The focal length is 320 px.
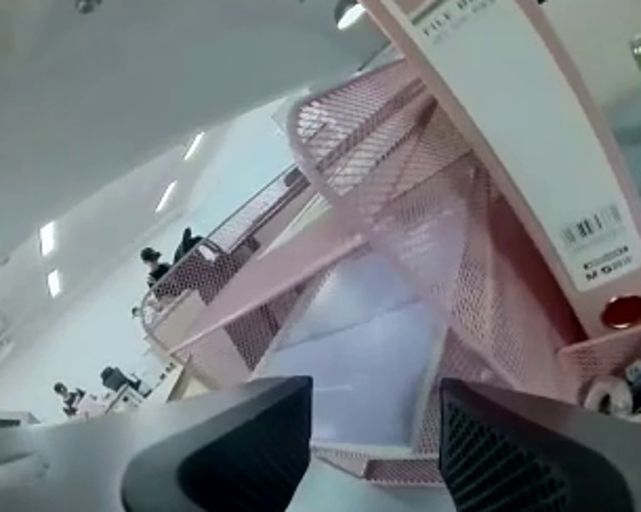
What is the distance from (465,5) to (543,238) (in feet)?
0.38

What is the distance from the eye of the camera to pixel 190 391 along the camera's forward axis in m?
1.59

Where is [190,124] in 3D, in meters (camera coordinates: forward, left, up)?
(3.005, 1.354, 1.299)

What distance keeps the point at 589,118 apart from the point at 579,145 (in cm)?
1.3

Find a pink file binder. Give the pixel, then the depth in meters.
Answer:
(518, 122), 0.111 meters

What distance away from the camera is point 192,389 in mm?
1613

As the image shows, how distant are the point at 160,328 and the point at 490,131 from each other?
0.891 feet

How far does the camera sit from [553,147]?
4.32 inches

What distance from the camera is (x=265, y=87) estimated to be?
370.6 cm

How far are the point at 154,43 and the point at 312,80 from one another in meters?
2.40

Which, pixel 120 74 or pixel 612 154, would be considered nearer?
pixel 612 154

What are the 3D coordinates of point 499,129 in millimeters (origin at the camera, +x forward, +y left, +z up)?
(116, -76, 55)

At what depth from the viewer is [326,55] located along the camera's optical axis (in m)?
4.60

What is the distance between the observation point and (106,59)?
232.6 centimetres

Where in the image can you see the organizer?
(400,194)

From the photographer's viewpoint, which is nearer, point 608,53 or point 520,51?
point 520,51

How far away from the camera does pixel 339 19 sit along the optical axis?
10.733ft

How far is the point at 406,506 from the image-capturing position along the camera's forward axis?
0.812 feet

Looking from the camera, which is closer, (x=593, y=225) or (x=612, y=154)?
(x=612, y=154)
